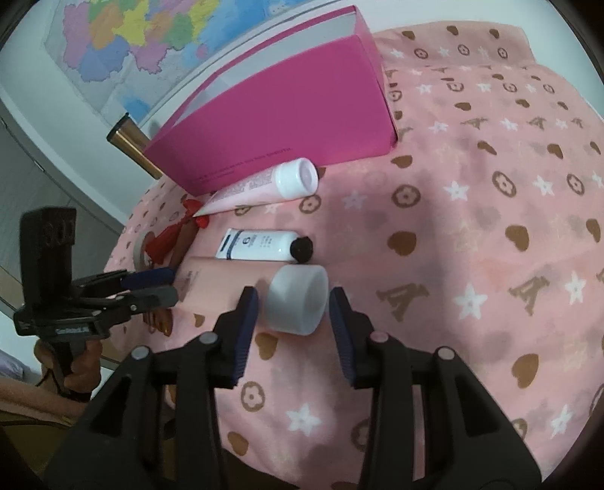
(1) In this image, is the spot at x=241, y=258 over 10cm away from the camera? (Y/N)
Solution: Y
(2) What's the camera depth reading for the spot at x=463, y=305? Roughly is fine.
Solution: approx. 9cm
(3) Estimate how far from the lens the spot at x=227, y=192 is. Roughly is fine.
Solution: approx. 23cm
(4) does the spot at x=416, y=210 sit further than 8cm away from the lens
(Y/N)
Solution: Y
